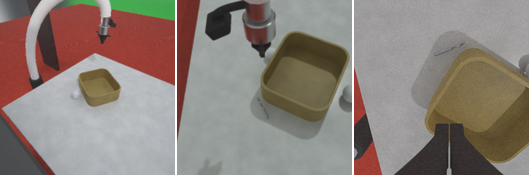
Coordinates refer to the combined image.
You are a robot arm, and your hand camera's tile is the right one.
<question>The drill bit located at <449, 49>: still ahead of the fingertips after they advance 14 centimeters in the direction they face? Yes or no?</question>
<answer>yes</answer>
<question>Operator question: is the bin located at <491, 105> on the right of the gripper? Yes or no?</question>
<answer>yes</answer>
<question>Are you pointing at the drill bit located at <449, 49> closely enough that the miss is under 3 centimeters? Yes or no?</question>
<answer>yes</answer>
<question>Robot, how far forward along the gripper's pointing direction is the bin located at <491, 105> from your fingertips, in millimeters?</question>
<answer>255</answer>
